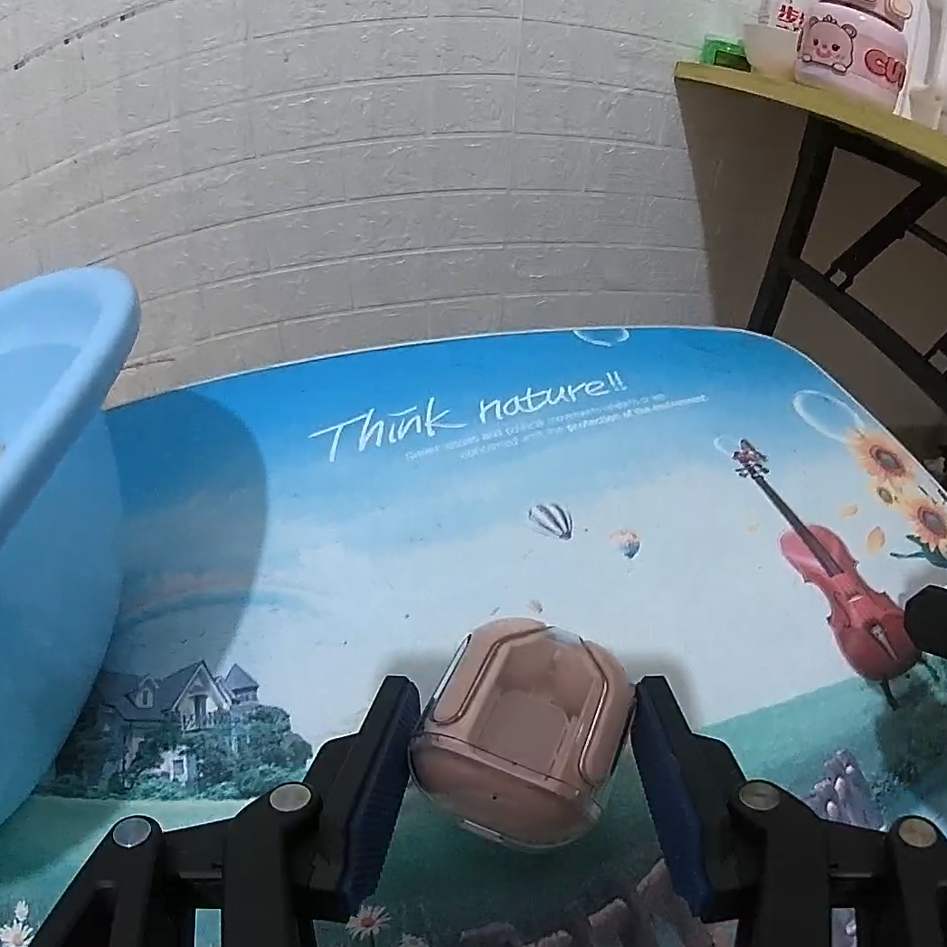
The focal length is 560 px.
[INFO] further back: the table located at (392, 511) or the pink case: the table
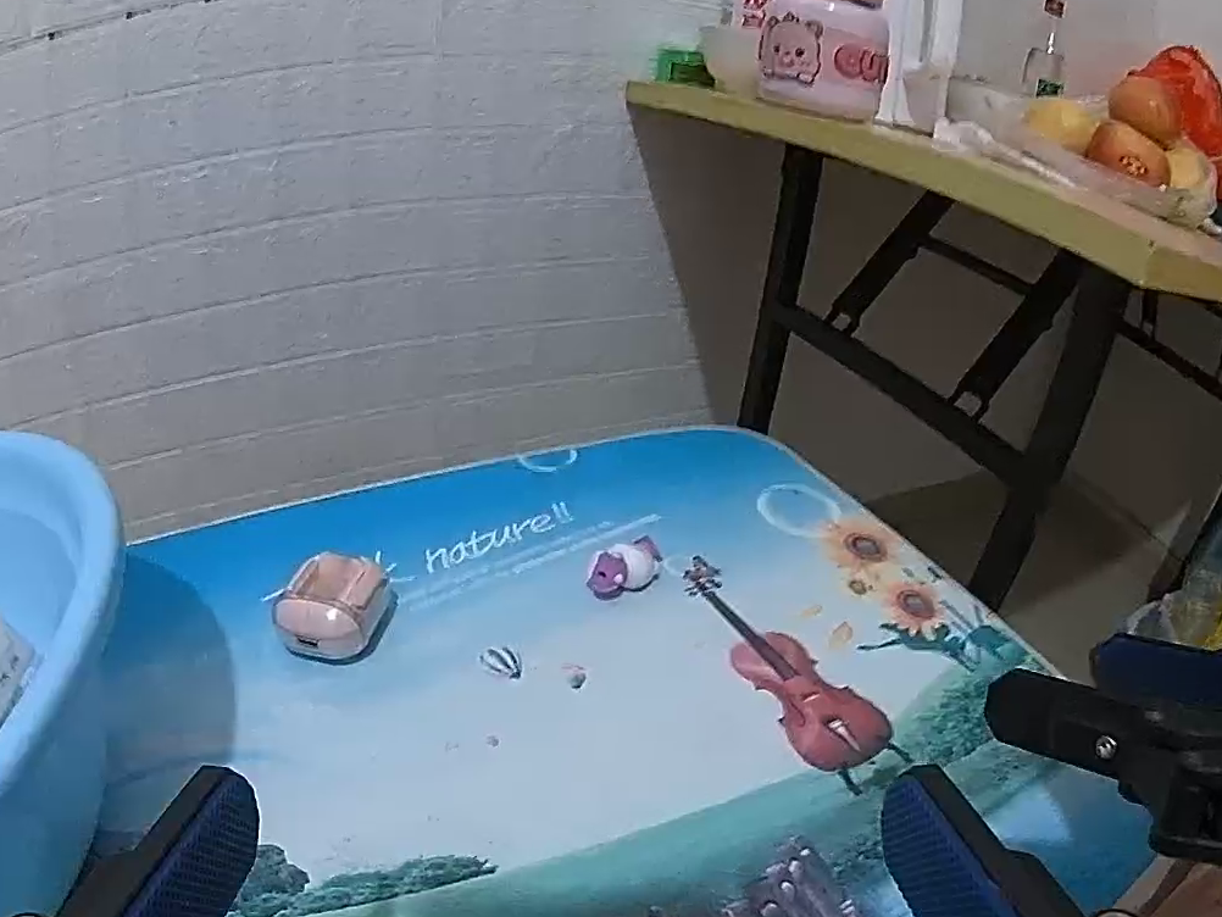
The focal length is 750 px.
[INFO] further back: the picture-printed table located at (571, 899) or the small purple-and-white toy: the small purple-and-white toy
